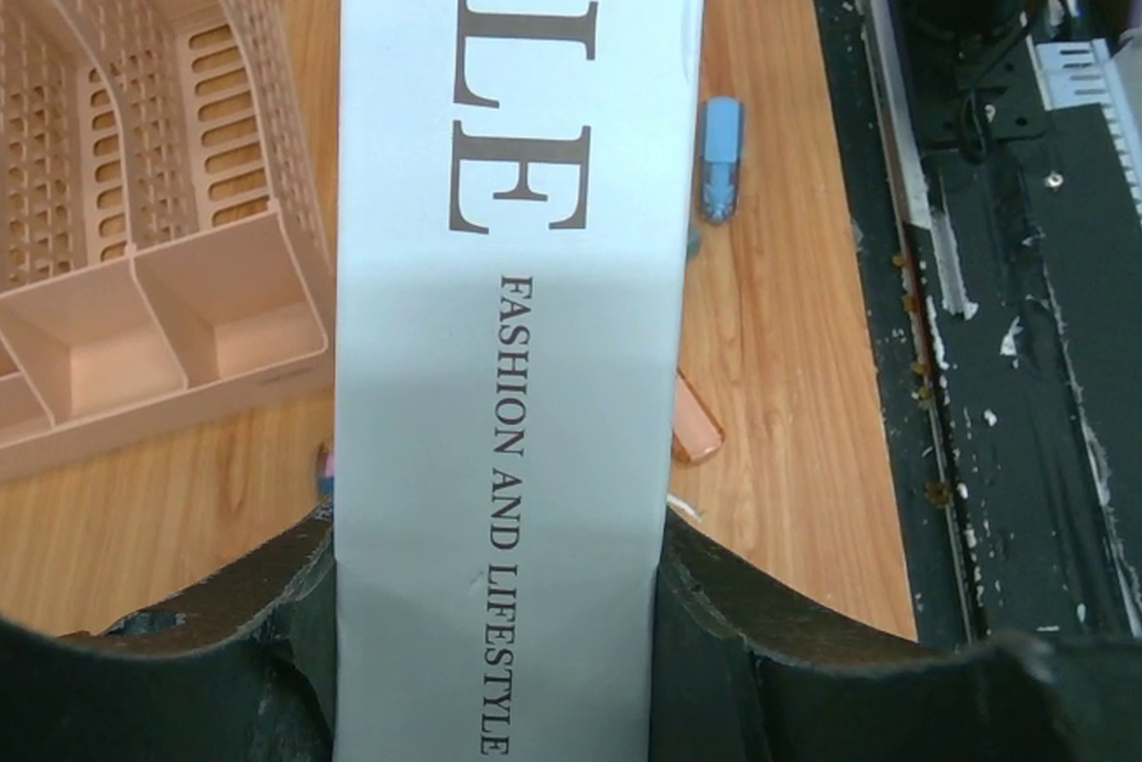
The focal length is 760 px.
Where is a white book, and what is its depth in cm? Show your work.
Location: (522, 63)
Edges: (338, 380), (673, 385)
Span in pixels = sqrt((673 - 338)^2 + (385 - 380)^2) = 335 px
Actual span: about 4.4 cm
Depth = focal length * actual span / span in pixels = 760 * 4.4 / 335 = 10.0 cm
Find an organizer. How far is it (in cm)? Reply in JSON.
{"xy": [121, 299], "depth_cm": 42.1}
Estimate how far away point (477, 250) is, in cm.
9.6
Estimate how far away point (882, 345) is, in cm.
42.1
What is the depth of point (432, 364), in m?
0.098
